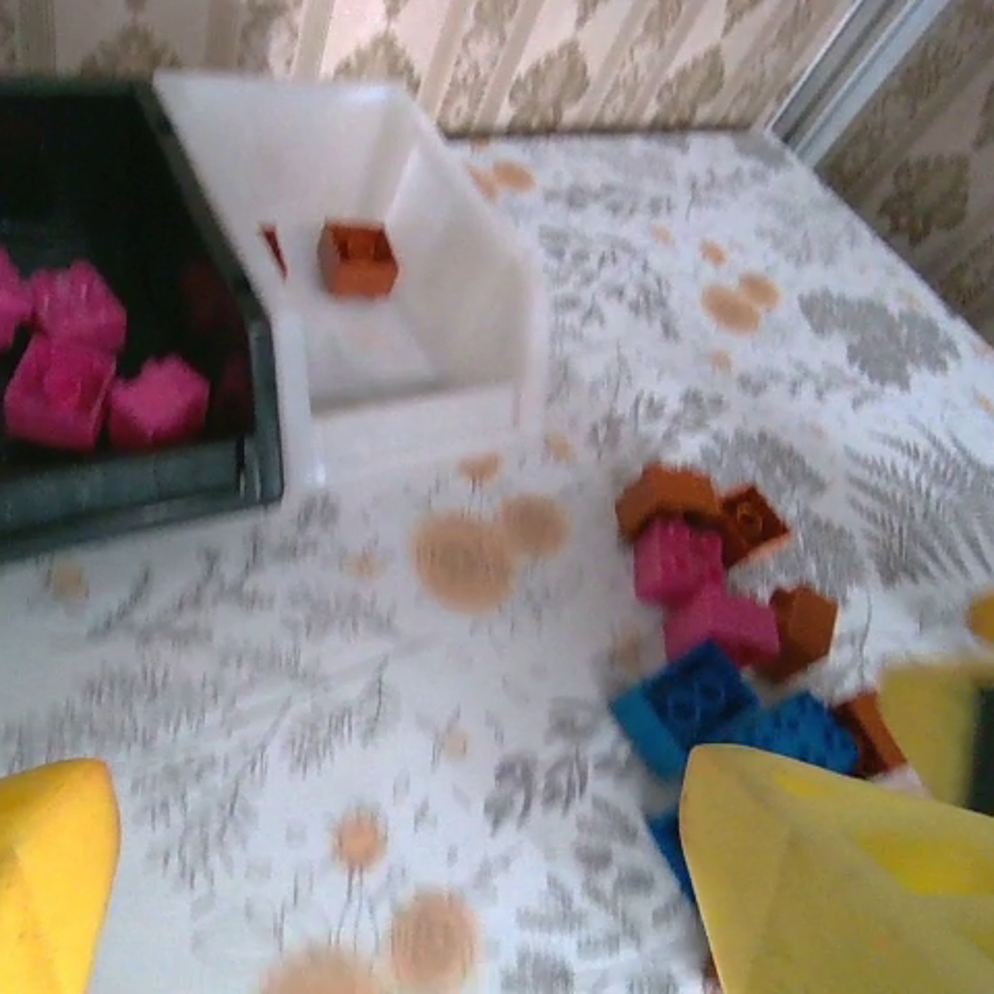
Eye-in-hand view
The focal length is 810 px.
Prompt: How long is a straight line from the fingertips to the black bin located at (67, 508)?
Response: 19.6 centimetres

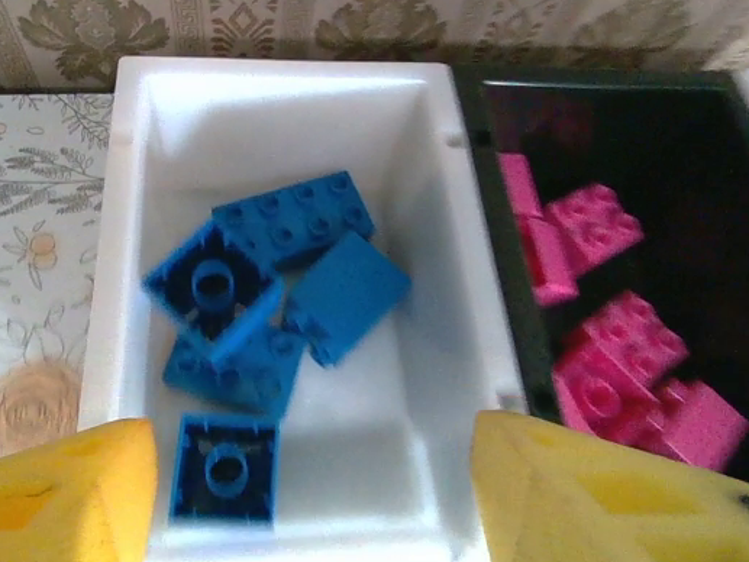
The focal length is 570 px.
Prompt: How long is a straight line from the fingertips to the black bin located at (603, 78)?
Response: 19.5 centimetres

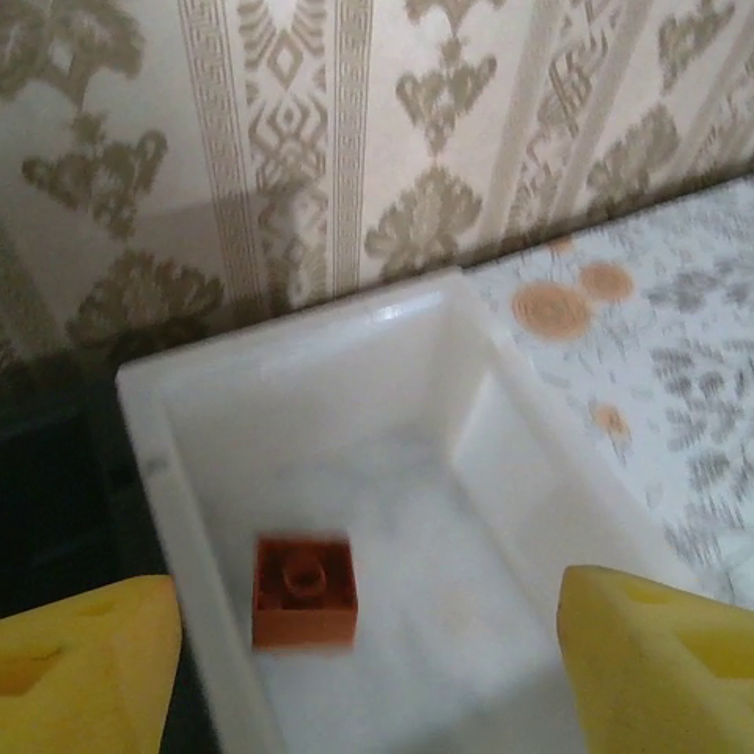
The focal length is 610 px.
Prompt: How long is a straight line from the fingertips to the single orange-brown brick located at (305, 589)?
Response: 10.2 centimetres

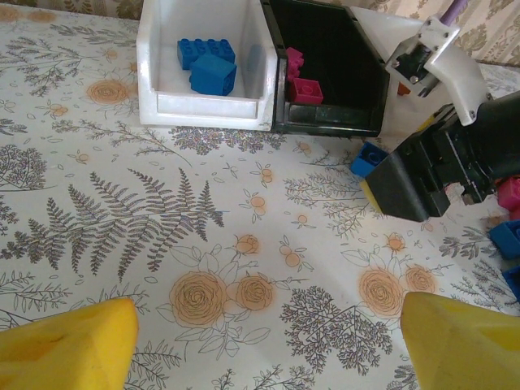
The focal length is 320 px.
Prompt: How long is a straight line from the fingertips to the black container located at (325, 122)?
Response: 26.1 centimetres

